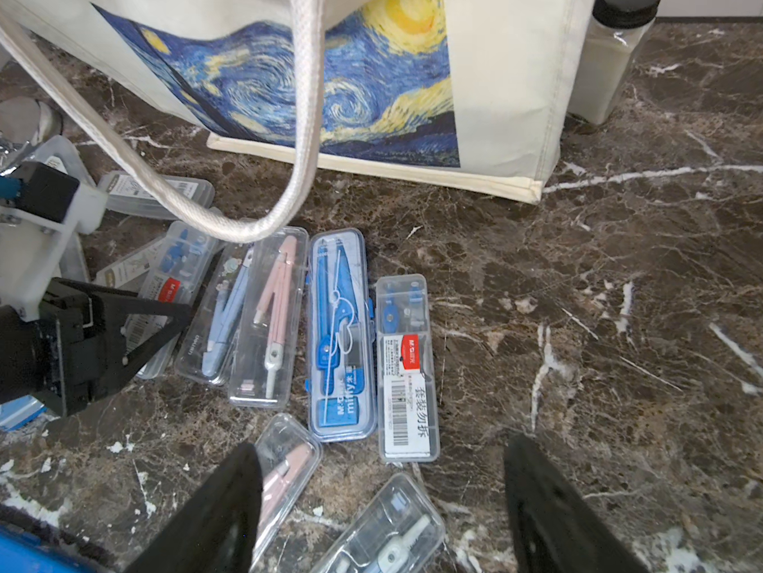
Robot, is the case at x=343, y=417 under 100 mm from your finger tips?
no
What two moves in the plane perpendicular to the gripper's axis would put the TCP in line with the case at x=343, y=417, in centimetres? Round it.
Shift 3 cm left and 14 cm down.
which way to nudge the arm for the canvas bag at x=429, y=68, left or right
My answer: right.
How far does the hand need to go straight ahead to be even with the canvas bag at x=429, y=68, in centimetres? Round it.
17 cm in the pointing direction.
